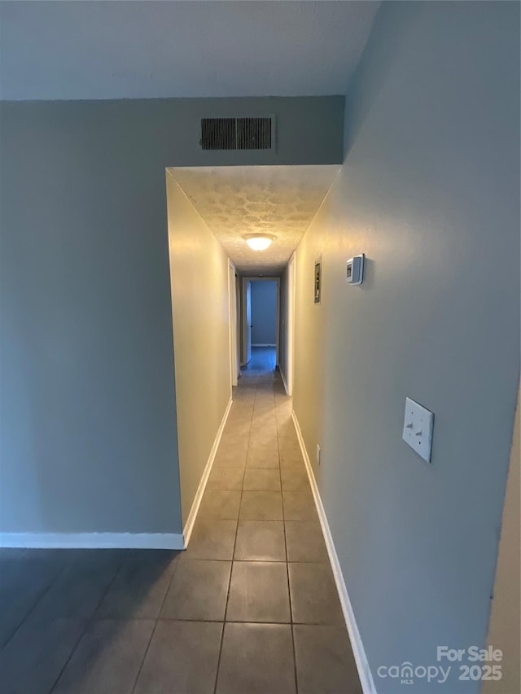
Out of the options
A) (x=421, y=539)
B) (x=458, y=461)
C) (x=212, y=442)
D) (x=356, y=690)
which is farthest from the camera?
(x=212, y=442)

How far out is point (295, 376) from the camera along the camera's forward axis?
3.73 meters

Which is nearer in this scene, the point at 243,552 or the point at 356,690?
the point at 356,690

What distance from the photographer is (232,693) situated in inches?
42.7

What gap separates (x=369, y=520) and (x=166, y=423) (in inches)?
43.7

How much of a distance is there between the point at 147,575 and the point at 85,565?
1.26 ft

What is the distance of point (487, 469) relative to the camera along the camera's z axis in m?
0.51

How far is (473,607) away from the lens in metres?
0.54

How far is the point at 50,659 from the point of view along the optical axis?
3.93ft

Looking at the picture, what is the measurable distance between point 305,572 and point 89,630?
102cm

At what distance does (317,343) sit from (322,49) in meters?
1.53

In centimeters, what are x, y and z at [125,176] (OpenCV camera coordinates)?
(-68, -86, 150)

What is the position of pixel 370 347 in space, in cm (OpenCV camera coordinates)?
(40, 0, 108)

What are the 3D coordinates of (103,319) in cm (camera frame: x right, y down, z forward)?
(-84, -15, 159)

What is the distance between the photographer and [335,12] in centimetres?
101

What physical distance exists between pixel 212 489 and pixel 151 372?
118cm

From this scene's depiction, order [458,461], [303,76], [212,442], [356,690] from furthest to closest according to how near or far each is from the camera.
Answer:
[212,442], [303,76], [356,690], [458,461]

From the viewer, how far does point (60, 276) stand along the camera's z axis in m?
1.57

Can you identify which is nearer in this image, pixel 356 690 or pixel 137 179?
pixel 356 690

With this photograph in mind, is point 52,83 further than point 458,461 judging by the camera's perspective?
Yes

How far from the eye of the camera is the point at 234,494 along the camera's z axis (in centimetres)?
222

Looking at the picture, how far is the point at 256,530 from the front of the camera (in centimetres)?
186

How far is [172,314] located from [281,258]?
3046mm
